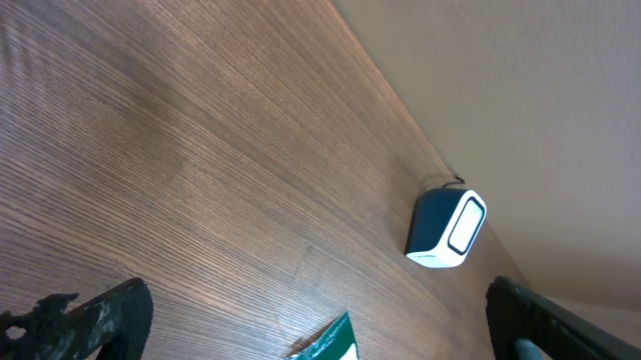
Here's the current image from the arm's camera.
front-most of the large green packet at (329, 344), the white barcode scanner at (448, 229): The large green packet
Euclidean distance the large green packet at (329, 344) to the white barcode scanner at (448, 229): 22.5 centimetres
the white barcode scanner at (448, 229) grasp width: 10.4 centimetres
